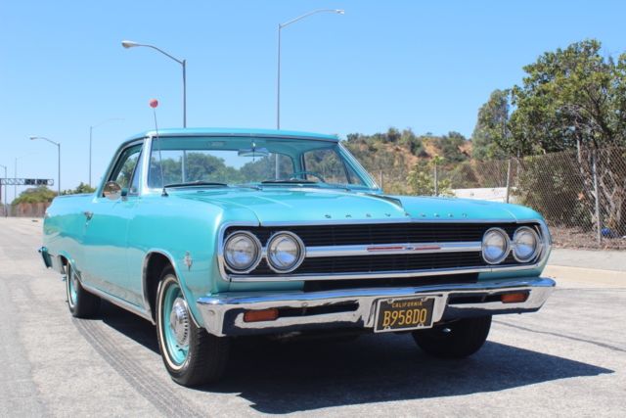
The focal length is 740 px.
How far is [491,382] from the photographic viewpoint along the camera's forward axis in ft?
15.5

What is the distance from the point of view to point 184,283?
165 inches

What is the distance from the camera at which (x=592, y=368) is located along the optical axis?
5.11m

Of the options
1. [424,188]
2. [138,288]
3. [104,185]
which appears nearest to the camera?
[138,288]

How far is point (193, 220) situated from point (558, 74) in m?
14.0

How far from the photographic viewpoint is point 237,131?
19.7 feet

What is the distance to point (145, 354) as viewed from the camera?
5.59 m

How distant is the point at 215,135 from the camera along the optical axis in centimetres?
589

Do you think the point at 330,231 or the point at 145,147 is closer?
the point at 330,231

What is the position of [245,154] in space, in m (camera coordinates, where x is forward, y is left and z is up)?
(5.86, 0.53, 0.43)

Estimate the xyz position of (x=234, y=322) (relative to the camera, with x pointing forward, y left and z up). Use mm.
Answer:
(3834, 406, -584)

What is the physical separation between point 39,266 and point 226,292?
34.2ft

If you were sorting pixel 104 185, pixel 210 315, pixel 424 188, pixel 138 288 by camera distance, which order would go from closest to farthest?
1. pixel 210 315
2. pixel 138 288
3. pixel 104 185
4. pixel 424 188

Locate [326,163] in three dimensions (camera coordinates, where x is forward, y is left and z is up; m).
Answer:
(6.16, -0.11, 0.37)

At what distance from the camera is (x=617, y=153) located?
14.8m

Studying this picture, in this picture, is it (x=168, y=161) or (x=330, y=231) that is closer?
(x=330, y=231)

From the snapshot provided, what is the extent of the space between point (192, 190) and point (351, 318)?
1790 mm

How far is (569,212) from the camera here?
16.4 meters

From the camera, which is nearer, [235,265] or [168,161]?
[235,265]

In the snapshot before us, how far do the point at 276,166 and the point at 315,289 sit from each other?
198 centimetres

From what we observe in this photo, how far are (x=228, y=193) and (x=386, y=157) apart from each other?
56.9 meters

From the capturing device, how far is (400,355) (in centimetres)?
554

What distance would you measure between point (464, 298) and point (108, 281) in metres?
2.87
